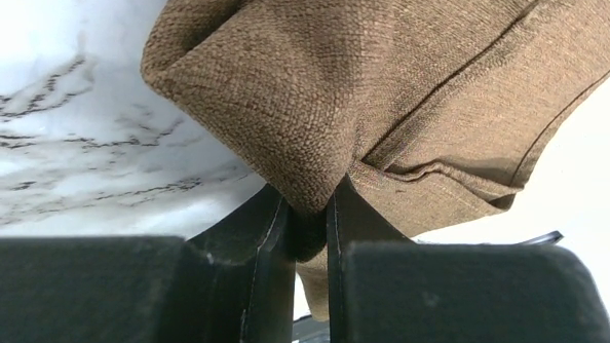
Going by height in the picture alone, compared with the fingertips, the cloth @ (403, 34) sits higher.
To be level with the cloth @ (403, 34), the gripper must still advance 22 millimeters.
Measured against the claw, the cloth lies right.
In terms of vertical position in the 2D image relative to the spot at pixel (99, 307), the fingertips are further up.
